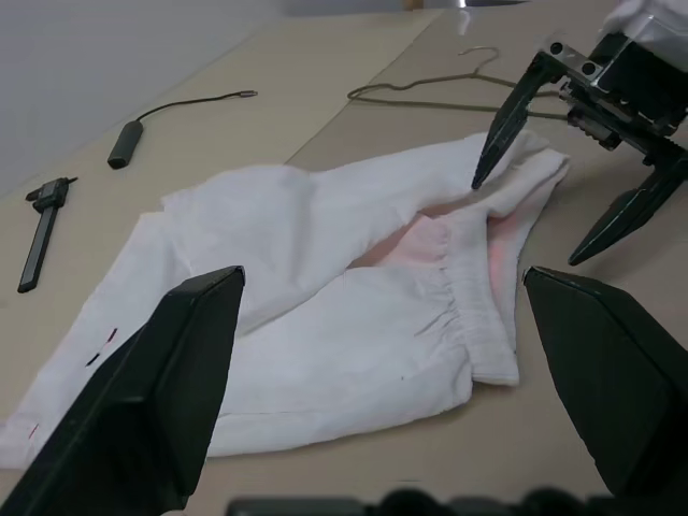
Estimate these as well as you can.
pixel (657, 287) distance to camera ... 9.7 inches.
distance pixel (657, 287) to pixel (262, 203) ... 12.4 inches.
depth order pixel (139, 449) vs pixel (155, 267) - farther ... Pixel (155, 267).
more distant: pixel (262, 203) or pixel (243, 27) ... Pixel (243, 27).
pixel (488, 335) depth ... 9.9 inches.
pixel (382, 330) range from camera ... 10.7 inches.
